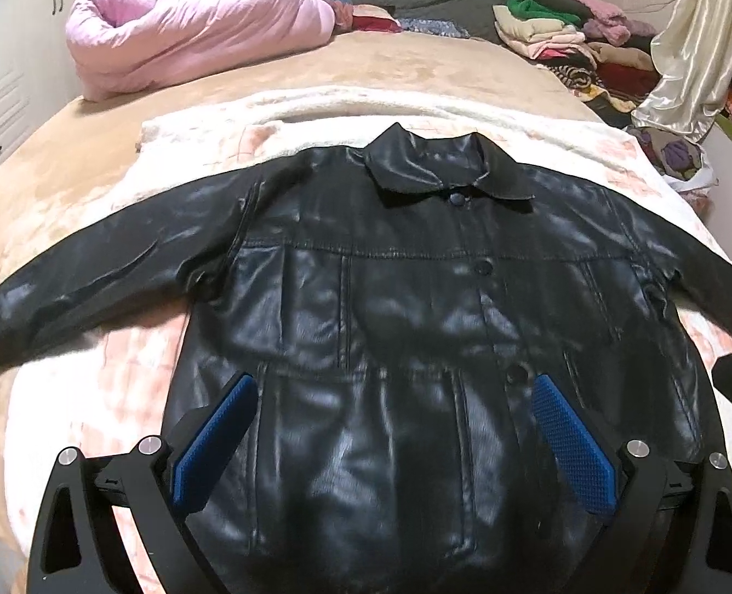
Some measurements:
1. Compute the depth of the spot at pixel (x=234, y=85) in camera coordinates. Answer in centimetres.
63.4
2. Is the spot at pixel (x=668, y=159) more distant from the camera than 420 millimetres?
yes
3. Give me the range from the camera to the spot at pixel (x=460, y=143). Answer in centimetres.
41.4
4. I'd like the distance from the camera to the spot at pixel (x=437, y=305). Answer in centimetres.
25.5
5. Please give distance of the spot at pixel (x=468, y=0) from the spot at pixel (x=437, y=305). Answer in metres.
1.996
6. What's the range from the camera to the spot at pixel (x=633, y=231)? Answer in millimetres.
304
